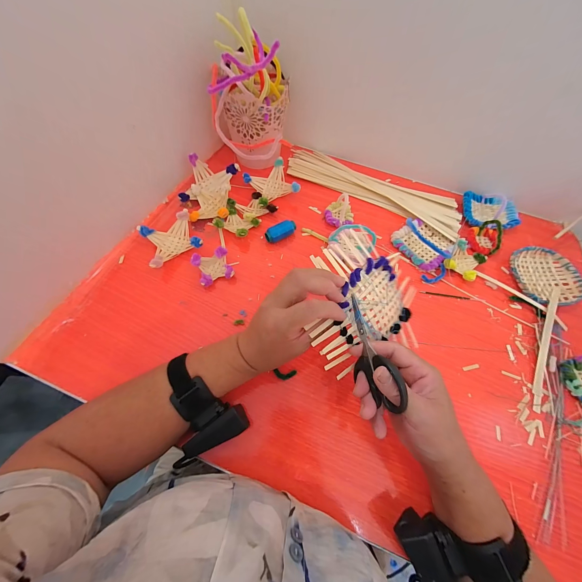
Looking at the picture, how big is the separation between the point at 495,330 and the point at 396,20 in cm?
58.5

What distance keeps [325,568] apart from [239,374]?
0.17 metres

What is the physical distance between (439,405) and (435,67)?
0.60 meters

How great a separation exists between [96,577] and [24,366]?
31.3 centimetres

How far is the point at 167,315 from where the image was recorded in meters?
0.37

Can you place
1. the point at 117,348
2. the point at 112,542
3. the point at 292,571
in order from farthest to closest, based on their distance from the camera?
the point at 117,348, the point at 292,571, the point at 112,542

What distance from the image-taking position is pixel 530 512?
28.7cm

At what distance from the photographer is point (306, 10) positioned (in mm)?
487

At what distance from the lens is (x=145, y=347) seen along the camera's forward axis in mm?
348

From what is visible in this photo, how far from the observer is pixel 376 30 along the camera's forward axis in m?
0.48

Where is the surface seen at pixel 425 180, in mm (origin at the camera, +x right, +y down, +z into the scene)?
(286, -234, 529)

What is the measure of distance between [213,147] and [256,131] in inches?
4.97

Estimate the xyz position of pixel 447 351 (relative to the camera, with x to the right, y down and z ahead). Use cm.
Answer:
(22.8, 8.9, 36.3)

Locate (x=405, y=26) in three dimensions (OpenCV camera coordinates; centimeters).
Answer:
(21.4, -49.3, 46.4)

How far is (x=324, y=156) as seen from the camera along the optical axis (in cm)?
54.3

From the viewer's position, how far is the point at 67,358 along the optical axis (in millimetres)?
338

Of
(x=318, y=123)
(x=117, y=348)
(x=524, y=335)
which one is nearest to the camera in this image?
(x=117, y=348)

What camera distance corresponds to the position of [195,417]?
271 millimetres

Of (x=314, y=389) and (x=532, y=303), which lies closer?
(x=314, y=389)

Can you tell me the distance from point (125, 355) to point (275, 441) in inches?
9.12

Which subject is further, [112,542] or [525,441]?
[525,441]

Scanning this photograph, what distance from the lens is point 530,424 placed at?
32.8 centimetres
